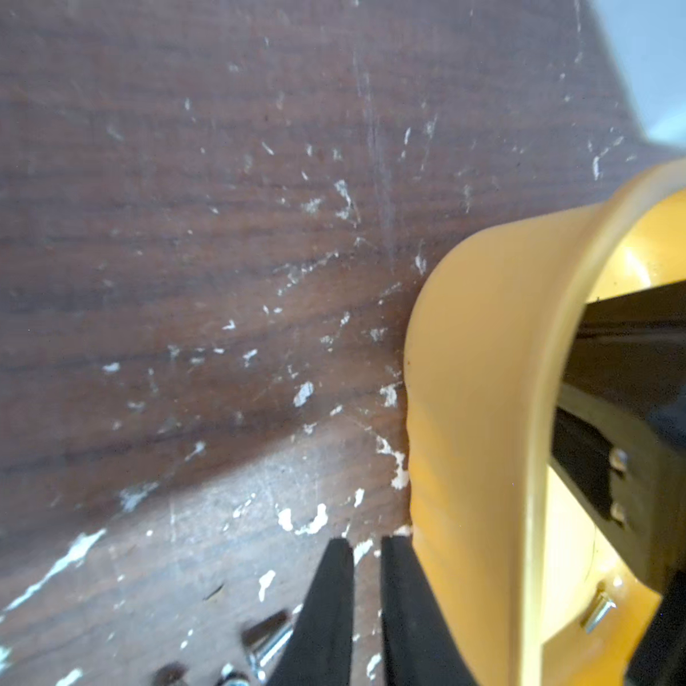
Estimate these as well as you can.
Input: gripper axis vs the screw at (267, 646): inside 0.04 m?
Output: no
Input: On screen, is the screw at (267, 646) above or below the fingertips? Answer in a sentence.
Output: The screw at (267, 646) appears below the fingertips in the image.
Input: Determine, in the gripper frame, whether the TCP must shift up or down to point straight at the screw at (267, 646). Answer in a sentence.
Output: You'd move down.
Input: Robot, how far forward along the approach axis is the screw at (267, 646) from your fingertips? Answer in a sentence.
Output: I'd say 0.008 m.
